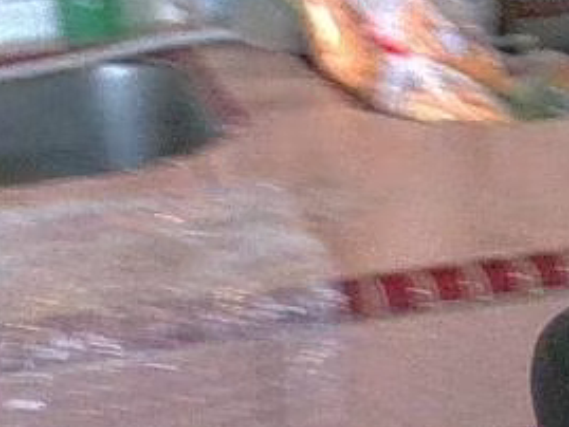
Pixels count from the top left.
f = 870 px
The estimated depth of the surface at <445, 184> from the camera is forty centimetres.
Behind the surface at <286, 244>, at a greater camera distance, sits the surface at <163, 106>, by thirty-four centimetres.
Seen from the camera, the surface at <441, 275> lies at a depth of thirty-two centimetres.
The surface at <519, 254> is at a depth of thirty-three centimetres.
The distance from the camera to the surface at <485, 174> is forty-one centimetres.
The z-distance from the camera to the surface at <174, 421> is thirty centimetres.
